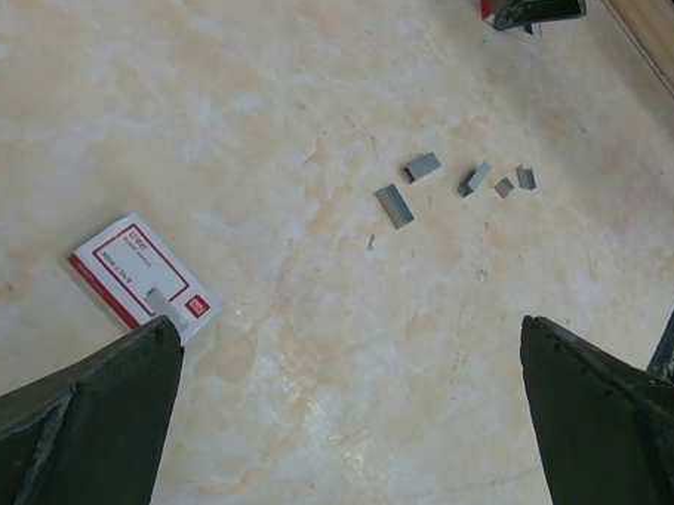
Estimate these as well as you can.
Check: point column 545, row 402 nearer than 72 mm to camera? Write 1 for yes and 0 for no.
Answer: 0
quick check: point column 177, row 211 or point column 494, row 5 closer to cam?
Answer: point column 177, row 211
Tell me how far into the scene point column 354, row 105 sits, measured from the camera. [mm] A rough figure will do. Digits only.
Answer: 416
